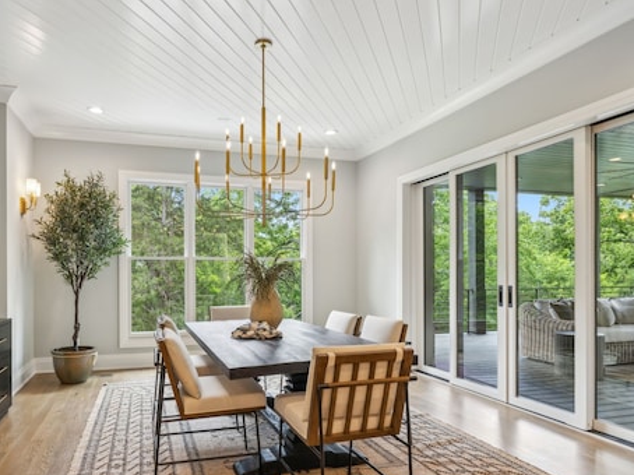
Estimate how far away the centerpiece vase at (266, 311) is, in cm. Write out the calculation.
Endpoints: (273, 288), (273, 328)
True span ≈ 28.9 cm
Apparent span = 328 - 288 = 40 px
Focal length ≈ 470 px
Distance = focal length · true span / apparent span = 470 · 28.9 / 40 = 339.6 cm
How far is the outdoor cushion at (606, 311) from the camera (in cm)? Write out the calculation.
Endpoints: (605, 299), (605, 327)
True span ≈ 19.8 cm
Apparent span = 327 - 299 = 28 px
Distance = focal length · true span / apparent span = 470 · 19.8 / 28 = 332.4 cm
